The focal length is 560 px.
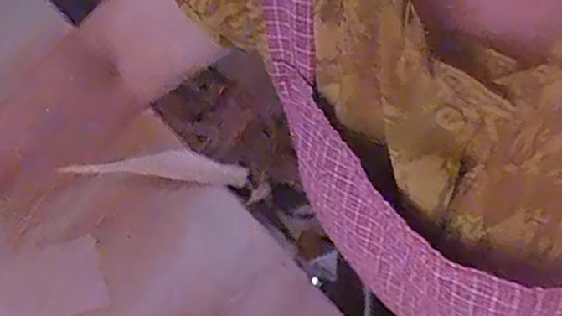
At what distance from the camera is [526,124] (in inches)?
7.81

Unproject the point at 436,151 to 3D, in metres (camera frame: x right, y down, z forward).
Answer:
(0.067, -0.003, 0.238)

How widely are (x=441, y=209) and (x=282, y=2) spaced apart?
129 mm

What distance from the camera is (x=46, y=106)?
2.068 feet

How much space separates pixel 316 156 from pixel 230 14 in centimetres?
9.4

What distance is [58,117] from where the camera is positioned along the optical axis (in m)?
0.65

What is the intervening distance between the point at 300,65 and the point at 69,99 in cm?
43.8

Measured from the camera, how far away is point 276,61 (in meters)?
0.31

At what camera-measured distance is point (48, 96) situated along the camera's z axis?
2.063ft

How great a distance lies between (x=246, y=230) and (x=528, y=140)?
532mm

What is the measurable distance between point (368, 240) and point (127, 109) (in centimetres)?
47.7

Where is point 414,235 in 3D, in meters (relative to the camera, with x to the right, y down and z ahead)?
(0.056, 0.033, 0.235)

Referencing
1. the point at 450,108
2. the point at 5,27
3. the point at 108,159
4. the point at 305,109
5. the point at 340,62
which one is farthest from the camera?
the point at 108,159

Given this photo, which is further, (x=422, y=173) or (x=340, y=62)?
(x=340, y=62)

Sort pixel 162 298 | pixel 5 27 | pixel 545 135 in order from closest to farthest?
1. pixel 545 135
2. pixel 5 27
3. pixel 162 298

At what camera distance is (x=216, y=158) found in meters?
0.78

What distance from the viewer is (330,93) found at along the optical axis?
281 mm

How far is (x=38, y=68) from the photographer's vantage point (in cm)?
59.7

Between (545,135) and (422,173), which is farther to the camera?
(422,173)

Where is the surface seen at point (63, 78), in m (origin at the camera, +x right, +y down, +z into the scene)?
(-0.243, -0.089, 0.625)

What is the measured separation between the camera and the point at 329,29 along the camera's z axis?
26.4cm

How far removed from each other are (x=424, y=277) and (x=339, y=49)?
113 millimetres

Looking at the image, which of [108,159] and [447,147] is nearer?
[447,147]
